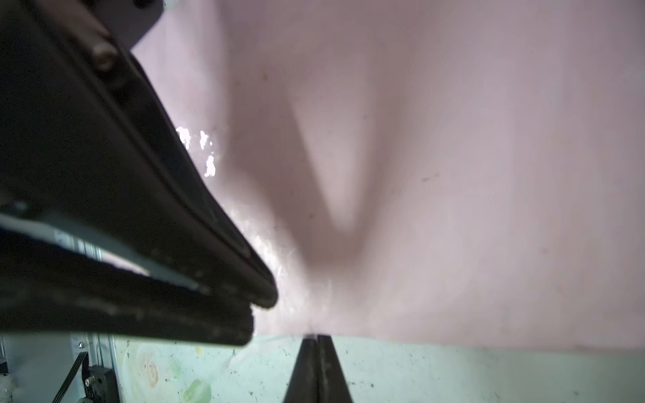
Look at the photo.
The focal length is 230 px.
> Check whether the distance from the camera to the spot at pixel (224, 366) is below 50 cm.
Yes
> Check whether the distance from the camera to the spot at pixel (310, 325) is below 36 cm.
Yes
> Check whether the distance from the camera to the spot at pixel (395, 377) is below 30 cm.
Yes
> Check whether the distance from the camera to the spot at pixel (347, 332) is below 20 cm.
Yes
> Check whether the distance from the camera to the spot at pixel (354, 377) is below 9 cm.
No
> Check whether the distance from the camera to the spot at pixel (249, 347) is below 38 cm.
Yes
